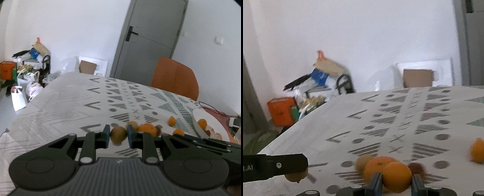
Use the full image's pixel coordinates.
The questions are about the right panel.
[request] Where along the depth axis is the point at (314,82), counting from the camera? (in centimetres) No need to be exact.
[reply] approximately 197 centimetres
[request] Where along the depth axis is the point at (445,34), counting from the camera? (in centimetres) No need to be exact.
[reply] approximately 149 centimetres
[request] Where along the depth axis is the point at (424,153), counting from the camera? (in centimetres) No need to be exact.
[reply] approximately 26 centimetres
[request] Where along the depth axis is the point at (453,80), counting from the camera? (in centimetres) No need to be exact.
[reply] approximately 157 centimetres
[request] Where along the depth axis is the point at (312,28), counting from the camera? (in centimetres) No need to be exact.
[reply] approximately 200 centimetres
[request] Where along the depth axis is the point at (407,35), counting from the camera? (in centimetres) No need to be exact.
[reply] approximately 163 centimetres
